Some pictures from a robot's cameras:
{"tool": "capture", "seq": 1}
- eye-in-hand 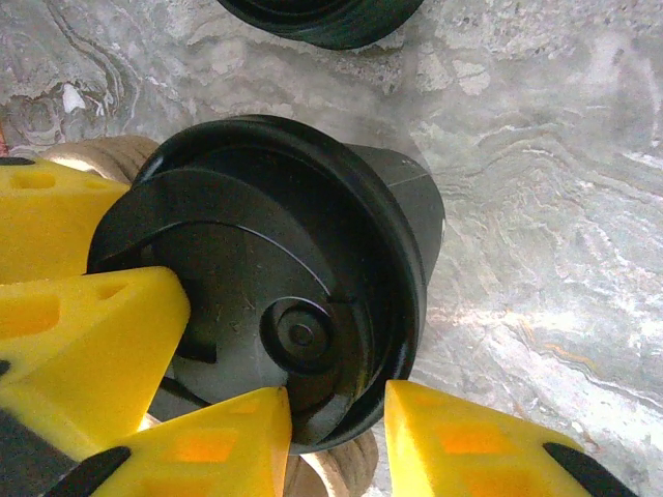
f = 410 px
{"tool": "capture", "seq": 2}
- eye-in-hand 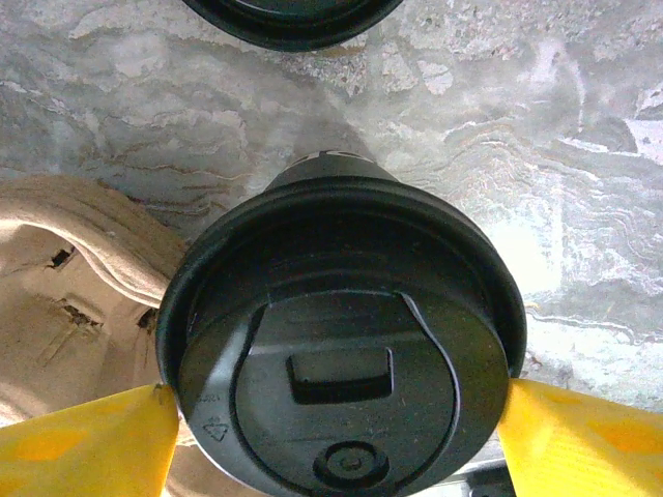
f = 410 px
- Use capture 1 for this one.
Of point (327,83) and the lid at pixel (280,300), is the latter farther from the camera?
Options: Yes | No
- No
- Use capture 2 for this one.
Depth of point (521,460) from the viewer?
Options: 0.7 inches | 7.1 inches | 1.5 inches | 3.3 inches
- 3.3 inches
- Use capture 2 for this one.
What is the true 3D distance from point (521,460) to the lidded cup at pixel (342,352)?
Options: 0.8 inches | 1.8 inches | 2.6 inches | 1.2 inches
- 1.8 inches
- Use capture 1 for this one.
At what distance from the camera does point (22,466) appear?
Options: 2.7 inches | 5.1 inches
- 2.7 inches
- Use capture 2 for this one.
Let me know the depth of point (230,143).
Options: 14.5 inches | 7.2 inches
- 7.2 inches
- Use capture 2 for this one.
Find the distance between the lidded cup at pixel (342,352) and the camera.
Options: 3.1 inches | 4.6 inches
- 3.1 inches
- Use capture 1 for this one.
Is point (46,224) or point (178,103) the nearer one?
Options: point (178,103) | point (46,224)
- point (46,224)
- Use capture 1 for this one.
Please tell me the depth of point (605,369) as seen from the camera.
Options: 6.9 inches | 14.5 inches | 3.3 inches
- 6.9 inches
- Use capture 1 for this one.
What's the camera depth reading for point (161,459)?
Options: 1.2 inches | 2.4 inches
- 2.4 inches
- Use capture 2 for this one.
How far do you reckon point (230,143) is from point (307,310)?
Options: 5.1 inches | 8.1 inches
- 5.1 inches
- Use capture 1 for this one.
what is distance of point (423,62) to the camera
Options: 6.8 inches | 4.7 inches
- 6.8 inches
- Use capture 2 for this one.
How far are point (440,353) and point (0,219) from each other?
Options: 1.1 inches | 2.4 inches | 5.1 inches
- 5.1 inches
